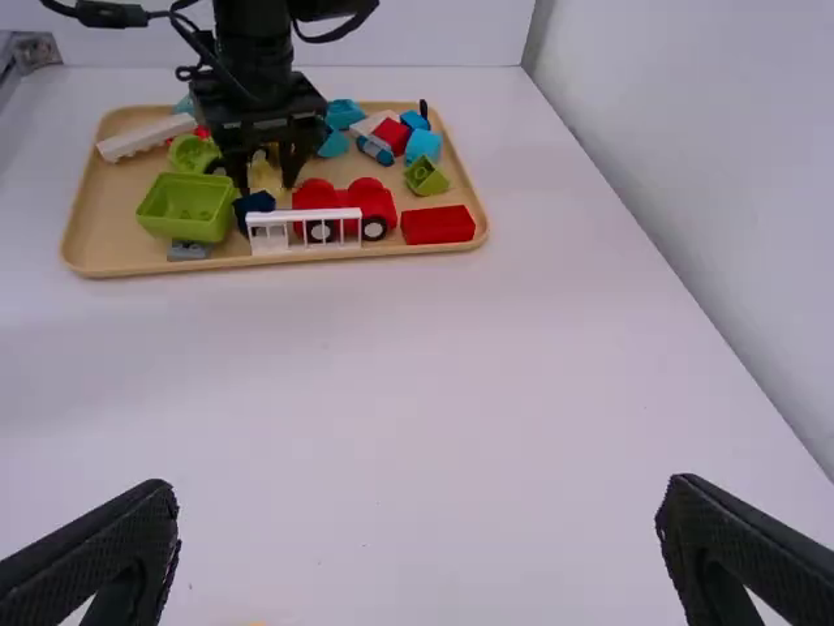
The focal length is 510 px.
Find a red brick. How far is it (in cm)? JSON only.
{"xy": [439, 226], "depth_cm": 47.4}
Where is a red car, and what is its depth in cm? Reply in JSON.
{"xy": [372, 208], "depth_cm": 46.6}
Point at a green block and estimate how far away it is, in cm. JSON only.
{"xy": [186, 204], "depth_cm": 44.8}
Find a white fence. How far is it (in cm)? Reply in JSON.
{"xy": [306, 231], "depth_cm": 44.6}
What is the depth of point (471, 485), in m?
0.34
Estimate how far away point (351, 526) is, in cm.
31.5
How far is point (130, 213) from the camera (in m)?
0.47
